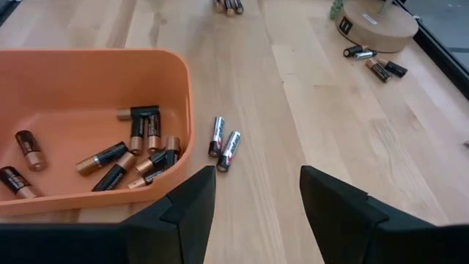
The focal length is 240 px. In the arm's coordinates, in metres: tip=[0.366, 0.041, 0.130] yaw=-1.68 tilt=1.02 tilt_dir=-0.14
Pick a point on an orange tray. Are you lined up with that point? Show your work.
Orange tray: at (88, 62)
Where the gripper would land if lowered straight down: (238, 243)
Error right in the picture ≈ -0.157 m
Error up in the picture ≈ 0.147 m
Picture right, in the arm's axes = (cos(yaw), sin(yaw)) = (cos(-1.68), sin(-1.68)) = (-0.109, -0.994)
Picture up, in the arm's axes = (-sin(yaw), cos(yaw)) = (0.994, -0.109)
Move = error right · picture right + error up · picture up = -0.157 · (-0.109, -0.994) + 0.147 · (0.994, -0.109) = (0.163, 0.140) m
Target = tip + move = (0.366, 0.041) + (0.163, 0.140) = (0.529, 0.181) m
Length of the move = √(0.163² + 0.140²) = 0.215 m
Lined up (within 0.02 m)? 0.215 ≥ 0.02, so no
